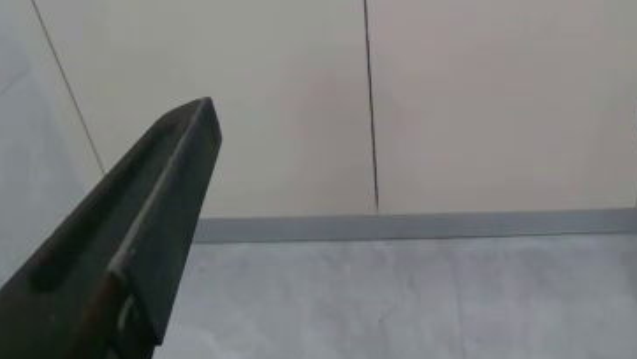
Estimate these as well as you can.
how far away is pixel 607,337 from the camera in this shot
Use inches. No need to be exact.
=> 33 inches
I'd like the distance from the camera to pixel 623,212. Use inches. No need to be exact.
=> 37 inches
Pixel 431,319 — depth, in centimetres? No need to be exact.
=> 90 centimetres
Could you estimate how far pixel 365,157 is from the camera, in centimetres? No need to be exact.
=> 85 centimetres
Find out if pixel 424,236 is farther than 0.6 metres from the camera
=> Yep
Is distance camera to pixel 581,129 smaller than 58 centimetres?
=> Nope
